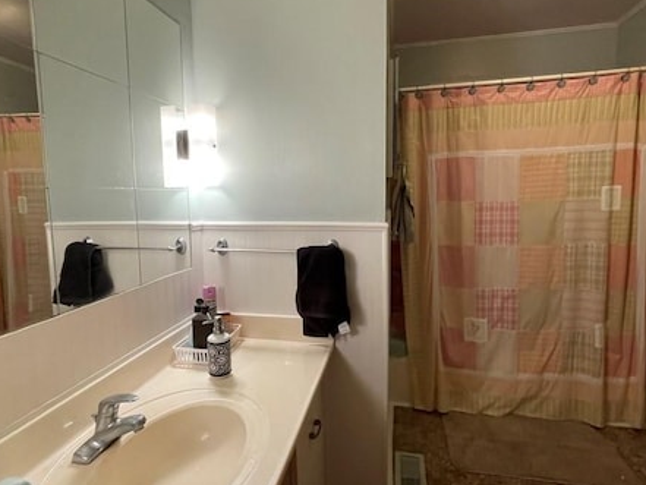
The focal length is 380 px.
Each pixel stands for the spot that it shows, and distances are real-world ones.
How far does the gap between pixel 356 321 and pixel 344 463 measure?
62 centimetres

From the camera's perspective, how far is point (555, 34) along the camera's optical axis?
107 inches

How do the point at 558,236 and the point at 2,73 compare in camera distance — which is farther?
the point at 558,236

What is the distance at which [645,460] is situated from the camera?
195 cm

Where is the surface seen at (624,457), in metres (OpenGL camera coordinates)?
(1.51, -1.08, -1.98)

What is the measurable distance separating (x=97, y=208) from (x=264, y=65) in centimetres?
79

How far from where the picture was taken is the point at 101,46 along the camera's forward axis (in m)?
1.06

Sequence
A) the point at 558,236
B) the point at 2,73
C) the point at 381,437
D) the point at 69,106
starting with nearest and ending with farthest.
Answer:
the point at 2,73 → the point at 69,106 → the point at 381,437 → the point at 558,236

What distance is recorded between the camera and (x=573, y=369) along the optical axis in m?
2.23

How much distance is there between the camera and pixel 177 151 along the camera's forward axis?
4.62 ft

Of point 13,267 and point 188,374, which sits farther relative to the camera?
point 188,374

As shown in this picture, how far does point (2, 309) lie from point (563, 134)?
246 cm

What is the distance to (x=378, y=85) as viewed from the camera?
1.32 metres

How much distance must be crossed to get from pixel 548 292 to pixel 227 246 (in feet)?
5.96

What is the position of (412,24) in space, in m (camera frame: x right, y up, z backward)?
(0.61, 1.51, -2.59)

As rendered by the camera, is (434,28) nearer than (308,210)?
No

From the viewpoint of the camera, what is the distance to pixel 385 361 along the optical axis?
57.2 inches

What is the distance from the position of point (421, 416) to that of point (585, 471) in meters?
0.80

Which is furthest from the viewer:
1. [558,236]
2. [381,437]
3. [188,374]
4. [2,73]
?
[558,236]

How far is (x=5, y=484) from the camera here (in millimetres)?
683

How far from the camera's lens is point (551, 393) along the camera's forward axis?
226 centimetres

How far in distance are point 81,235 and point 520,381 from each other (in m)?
2.37

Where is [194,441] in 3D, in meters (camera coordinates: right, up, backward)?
(-0.37, -0.57, -1.07)
